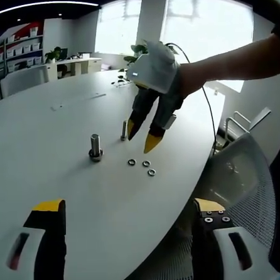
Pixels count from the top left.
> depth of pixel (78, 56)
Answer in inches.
I'd say 114.2 in.
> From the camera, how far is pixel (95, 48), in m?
3.286 m from the camera.
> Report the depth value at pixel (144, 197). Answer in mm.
248 mm.
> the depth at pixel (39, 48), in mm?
2618 mm.
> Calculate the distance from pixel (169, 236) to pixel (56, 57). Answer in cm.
That's roughly 370.5 cm.
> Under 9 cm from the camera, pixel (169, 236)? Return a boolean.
false
